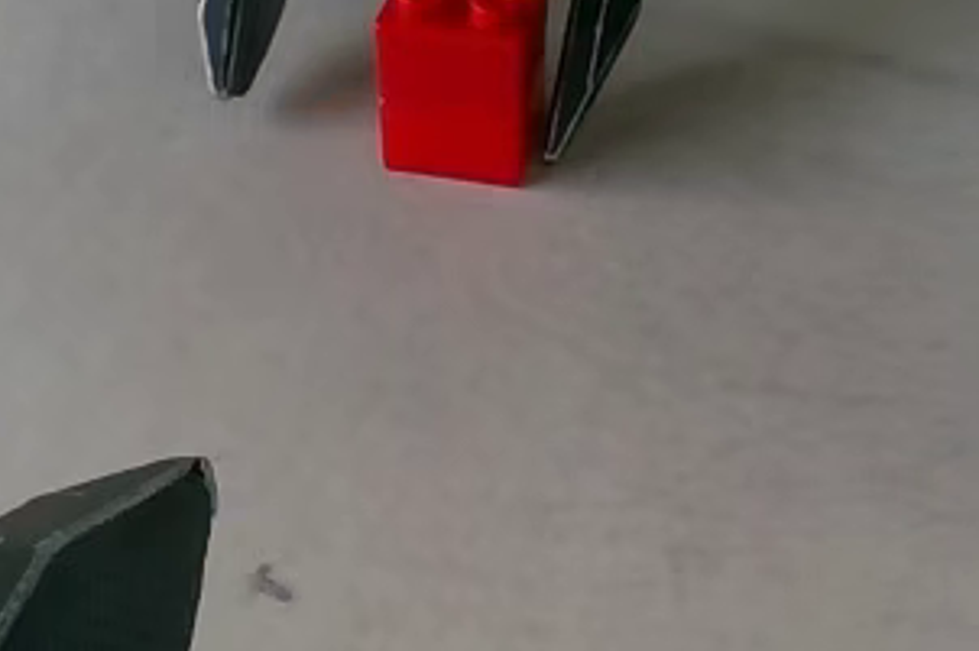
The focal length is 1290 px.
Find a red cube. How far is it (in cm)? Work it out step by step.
Location: (461, 21)
Endpoints: (378, 57), (539, 69)
Apparent size = √((539 - 378)² + (69 - 57)²) = 161 px
True size ≈ 3.3 cm
Distance = focal length × true size / apparent size = 1290 × 3.3 / 161 = 26.4 cm
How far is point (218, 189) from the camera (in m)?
0.269
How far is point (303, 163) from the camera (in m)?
0.276
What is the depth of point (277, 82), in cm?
29.6
